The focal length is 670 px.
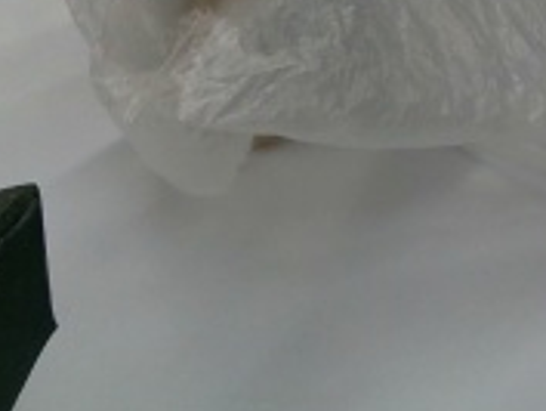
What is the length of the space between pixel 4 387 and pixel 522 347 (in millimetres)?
176

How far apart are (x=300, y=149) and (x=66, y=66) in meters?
0.142

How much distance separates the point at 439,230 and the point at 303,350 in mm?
81

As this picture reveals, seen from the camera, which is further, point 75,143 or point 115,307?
point 75,143

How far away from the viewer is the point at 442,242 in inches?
9.92

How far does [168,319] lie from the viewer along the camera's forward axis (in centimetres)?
21.6

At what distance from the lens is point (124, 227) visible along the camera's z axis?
0.249 metres

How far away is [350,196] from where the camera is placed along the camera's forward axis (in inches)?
10.69

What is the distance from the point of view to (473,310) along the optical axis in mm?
226

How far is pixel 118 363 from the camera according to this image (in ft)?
0.659

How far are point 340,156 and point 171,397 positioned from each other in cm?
14.0

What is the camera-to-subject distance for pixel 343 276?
0.772 ft

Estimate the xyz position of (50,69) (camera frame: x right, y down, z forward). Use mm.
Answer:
(-118, -72, 347)

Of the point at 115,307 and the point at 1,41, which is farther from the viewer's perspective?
the point at 1,41

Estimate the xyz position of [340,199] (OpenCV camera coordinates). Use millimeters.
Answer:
(27, -3, 270)

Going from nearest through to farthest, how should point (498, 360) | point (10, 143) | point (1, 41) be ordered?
point (498, 360) < point (10, 143) < point (1, 41)

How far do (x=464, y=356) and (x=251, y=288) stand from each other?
7.1 cm

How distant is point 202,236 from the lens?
24.8cm

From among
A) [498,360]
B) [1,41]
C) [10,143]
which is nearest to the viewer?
[498,360]

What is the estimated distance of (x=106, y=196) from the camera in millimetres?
263

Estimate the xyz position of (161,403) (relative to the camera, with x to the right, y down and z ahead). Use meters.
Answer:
(-0.032, 0.056, 0.191)

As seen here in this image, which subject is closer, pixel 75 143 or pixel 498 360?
pixel 498 360
